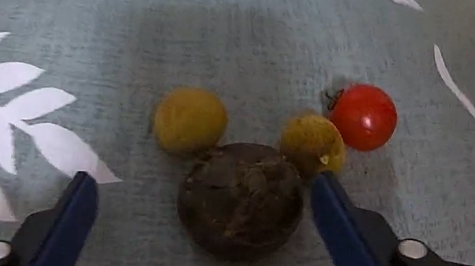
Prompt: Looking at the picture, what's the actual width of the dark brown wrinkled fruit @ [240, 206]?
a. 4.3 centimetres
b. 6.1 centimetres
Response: a. 4.3 centimetres

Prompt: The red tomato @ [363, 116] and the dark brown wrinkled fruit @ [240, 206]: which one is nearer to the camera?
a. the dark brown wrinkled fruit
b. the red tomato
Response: a. the dark brown wrinkled fruit

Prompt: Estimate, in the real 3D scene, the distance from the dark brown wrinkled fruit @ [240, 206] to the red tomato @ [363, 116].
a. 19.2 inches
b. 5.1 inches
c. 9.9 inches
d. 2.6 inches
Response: d. 2.6 inches

